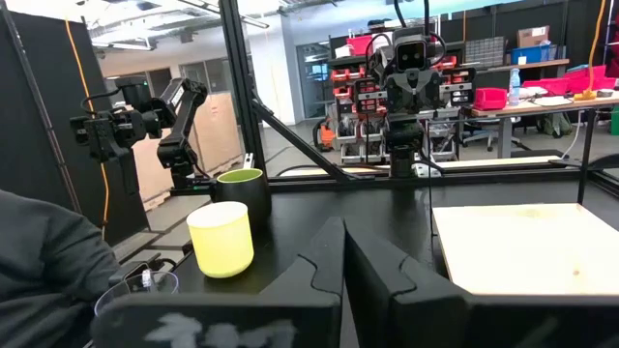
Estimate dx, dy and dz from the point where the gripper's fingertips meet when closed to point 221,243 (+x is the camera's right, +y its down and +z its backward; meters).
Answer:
(-0.131, 0.072, -0.312)

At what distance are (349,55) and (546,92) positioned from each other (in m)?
1.301

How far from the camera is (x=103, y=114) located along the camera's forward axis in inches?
24.47

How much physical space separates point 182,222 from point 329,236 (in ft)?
9.755

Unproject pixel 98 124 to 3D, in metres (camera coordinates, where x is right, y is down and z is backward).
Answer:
(-0.411, -0.099, -0.605)

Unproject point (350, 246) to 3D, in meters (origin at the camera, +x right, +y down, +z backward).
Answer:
(0.010, 0.019, -0.084)

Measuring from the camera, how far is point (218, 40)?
4.411 metres

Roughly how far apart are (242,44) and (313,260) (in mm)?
723

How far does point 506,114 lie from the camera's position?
1875 mm

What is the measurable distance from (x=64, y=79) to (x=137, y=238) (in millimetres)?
1297

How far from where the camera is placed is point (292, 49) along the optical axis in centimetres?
463.5

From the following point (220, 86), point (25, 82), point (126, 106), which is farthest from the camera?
point (220, 86)

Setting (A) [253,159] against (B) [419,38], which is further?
(A) [253,159]

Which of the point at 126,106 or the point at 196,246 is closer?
the point at 196,246

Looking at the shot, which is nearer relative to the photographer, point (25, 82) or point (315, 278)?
point (315, 278)

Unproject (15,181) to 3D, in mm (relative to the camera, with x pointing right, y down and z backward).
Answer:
(-1806, 36, -1917)

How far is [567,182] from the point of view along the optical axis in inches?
22.79

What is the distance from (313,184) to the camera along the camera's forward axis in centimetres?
74.5

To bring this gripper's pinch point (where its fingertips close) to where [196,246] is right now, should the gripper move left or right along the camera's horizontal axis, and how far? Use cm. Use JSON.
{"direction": "left", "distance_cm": 16.8}

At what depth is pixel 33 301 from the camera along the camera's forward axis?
17.38 inches

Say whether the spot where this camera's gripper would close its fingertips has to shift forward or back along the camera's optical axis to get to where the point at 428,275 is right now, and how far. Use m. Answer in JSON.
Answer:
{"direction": "back", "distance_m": 0.045}

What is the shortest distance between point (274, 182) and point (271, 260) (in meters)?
0.336

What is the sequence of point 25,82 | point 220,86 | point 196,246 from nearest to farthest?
point 196,246, point 25,82, point 220,86

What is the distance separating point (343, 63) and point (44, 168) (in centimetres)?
207.9

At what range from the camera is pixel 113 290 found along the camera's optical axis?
0.389 m

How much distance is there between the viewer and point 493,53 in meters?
3.483

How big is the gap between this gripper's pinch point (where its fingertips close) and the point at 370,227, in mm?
440
